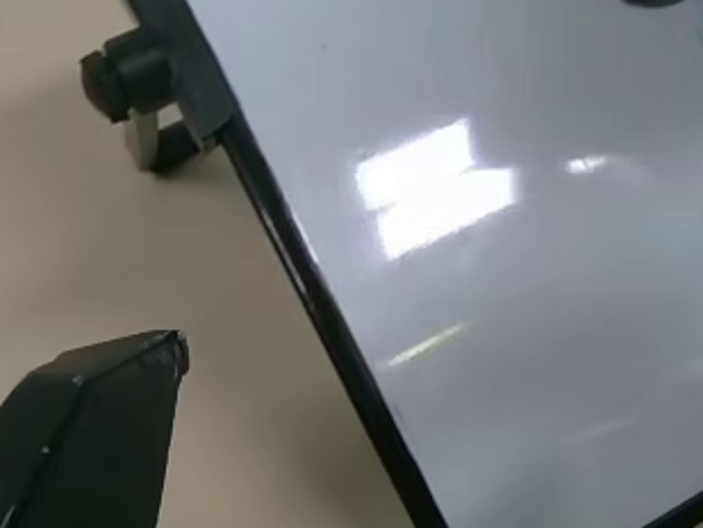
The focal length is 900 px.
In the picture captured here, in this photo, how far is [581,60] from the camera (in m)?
0.170

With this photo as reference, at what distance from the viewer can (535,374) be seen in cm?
15.8

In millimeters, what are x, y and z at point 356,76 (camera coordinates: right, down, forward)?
(1, -34, 165)

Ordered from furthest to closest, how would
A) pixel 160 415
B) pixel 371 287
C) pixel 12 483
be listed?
pixel 371 287, pixel 160 415, pixel 12 483

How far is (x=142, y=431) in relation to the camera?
9.0 centimetres

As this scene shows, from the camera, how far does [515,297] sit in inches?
6.30

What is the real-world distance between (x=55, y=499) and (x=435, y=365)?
9.5 centimetres

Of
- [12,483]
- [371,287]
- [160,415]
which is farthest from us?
[371,287]

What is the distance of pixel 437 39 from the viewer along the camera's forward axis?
16.8cm

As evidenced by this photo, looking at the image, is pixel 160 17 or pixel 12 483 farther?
pixel 160 17

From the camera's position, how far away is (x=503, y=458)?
155mm

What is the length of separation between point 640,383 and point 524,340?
0.023 meters

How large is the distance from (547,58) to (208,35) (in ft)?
0.207

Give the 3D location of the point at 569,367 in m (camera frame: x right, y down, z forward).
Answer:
(0.040, 0.019, 0.159)

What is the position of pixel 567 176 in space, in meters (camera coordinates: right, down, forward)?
(0.041, -0.016, 0.165)

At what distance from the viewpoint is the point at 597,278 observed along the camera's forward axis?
6.38 inches

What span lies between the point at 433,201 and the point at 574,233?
2.7 centimetres

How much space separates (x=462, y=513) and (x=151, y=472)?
0.077 m

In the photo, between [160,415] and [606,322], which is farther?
[606,322]

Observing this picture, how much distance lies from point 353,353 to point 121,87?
0.206 feet

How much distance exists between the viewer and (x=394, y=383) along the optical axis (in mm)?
156

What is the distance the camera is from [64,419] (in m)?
0.073
